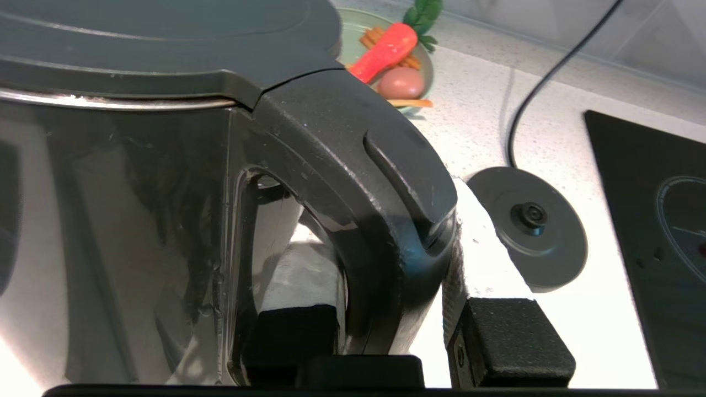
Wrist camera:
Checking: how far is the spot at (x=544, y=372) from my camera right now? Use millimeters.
About 70 mm
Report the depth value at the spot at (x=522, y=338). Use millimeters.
About 76 mm
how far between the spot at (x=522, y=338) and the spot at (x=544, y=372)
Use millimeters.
About 8 mm
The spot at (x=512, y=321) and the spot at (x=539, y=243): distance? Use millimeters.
About 352 mm
